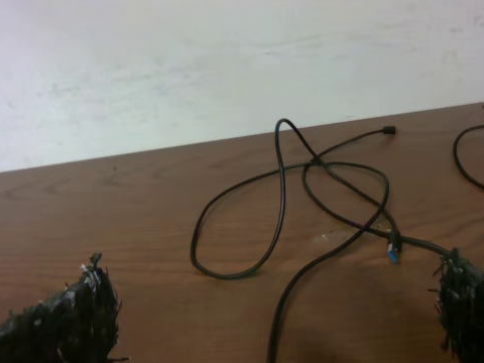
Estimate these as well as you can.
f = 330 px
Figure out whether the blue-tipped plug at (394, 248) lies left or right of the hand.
Right
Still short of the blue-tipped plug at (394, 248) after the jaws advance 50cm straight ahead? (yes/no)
No
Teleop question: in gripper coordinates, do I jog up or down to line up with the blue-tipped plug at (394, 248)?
Down
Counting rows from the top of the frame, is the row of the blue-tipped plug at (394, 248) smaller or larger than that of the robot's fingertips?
Smaller
